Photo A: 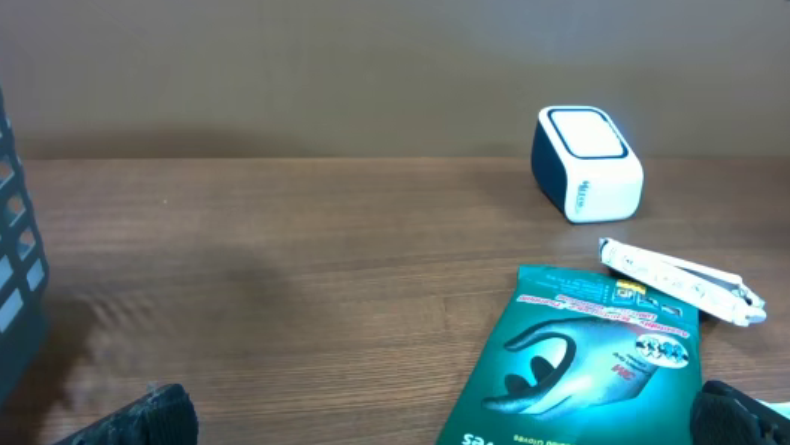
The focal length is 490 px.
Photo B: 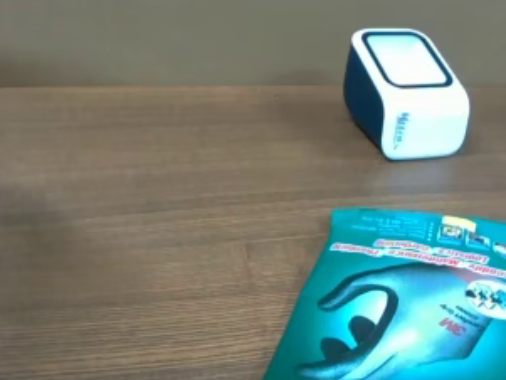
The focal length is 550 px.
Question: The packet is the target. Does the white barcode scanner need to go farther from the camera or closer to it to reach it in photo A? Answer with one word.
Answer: closer

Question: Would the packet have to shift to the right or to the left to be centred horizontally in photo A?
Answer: left

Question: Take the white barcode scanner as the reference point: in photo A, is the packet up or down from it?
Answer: down

